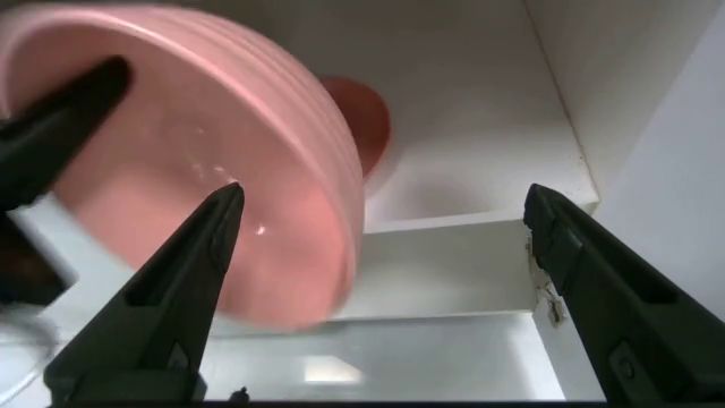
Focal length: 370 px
Between the red dish at (365,113) and the surface at (469,258), the object deeper in the scene is the surface at (469,258).
Between the surface at (595,158) and the surface at (517,41), the object deeper in the scene is the surface at (517,41).
Between the surface at (664,211) and the surface at (522,272), the object deeper in the scene is the surface at (522,272).
The distance between the lens and the surface at (383,57) is 38.9 cm.
The distance from the camera to the surface at (354,75) is 38.6 cm.
A straight line from the surface at (469,258) to the red dish at (365,113) would be 30.0 cm long.
The vector from the surface at (595,158) to the surface at (354,75) has a length of 23.7 cm.
